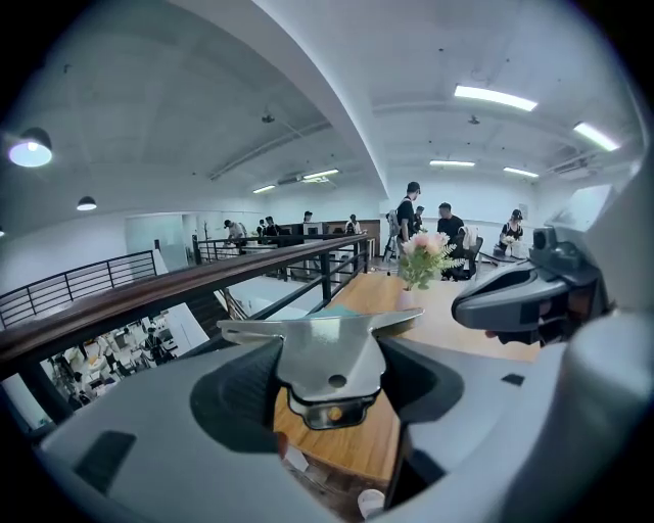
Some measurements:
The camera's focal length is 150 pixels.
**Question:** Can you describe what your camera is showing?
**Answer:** My camera shows a gripper in front of a wooden table with flowers on it, beside a dark railing overlooking a lower floor, with several people in the background of a large white room.

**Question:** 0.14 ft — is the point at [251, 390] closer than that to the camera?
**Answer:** no

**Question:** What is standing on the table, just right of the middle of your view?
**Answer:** It is a bunch of pink and white flowers with green leaves.

